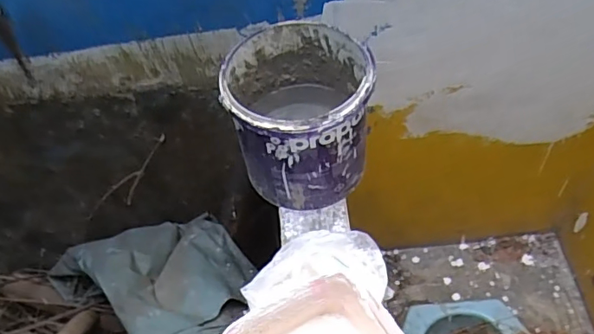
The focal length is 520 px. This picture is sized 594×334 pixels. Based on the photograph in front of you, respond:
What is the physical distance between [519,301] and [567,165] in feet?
1.253

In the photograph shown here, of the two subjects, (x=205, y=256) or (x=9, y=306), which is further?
(x=9, y=306)

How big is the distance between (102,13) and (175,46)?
12.1 cm

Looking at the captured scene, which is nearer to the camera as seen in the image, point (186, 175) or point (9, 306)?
point (186, 175)

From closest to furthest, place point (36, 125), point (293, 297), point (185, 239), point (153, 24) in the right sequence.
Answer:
point (293, 297)
point (153, 24)
point (36, 125)
point (185, 239)

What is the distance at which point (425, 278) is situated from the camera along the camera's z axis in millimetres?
1422

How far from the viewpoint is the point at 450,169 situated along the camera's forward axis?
126.0cm

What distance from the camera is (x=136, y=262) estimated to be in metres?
1.021

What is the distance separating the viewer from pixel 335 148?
0.635 m

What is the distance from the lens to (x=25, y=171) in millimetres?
1084

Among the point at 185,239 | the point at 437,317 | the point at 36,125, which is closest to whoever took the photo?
the point at 36,125

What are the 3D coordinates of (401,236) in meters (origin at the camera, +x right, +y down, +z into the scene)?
(0.284, 0.190, 1.414)

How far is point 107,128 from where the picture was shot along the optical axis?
1009 mm

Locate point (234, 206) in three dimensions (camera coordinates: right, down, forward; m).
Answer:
(-0.133, 0.084, 1.102)

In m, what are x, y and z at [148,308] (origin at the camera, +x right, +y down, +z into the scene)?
(-0.251, 0.240, 0.878)

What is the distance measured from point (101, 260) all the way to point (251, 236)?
0.984 ft

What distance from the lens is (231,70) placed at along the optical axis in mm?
663

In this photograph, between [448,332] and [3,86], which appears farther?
[448,332]

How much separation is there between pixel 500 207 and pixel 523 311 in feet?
0.890

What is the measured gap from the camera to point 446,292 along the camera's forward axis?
138.8 centimetres

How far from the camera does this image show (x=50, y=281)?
1287 millimetres

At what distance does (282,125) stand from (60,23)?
464 mm

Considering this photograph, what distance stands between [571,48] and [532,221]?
57.8 centimetres
